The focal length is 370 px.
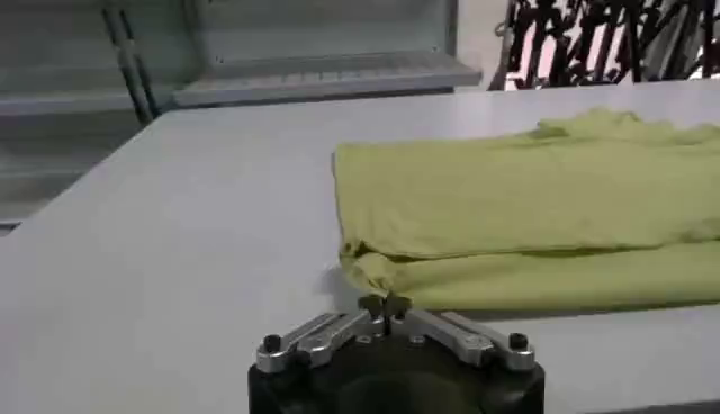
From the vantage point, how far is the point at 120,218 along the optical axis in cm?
35.8

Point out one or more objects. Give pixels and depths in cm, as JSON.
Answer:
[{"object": "T-shirt", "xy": [529, 230], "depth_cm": 30.6}]

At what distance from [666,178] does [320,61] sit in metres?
1.170

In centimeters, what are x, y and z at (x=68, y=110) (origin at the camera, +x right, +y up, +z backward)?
(-83.3, 28.6, -104.5)

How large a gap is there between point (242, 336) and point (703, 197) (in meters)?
0.419

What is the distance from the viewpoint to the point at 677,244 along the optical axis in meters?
0.291

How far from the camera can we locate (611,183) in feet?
1.217

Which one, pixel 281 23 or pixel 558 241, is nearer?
pixel 558 241

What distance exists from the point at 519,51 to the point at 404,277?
4.285ft

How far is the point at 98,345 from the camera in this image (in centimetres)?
22.8

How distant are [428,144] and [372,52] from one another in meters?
1.057

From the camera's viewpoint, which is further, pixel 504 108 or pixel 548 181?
pixel 504 108

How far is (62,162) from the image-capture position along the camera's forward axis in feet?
4.827

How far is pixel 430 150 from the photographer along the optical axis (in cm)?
45.5

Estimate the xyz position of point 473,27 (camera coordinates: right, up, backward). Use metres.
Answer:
(0.418, 0.688, -1.379)

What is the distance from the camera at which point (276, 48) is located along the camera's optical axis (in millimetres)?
1356

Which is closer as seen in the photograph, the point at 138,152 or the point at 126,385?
the point at 126,385

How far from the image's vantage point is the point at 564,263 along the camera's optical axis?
26.8 centimetres
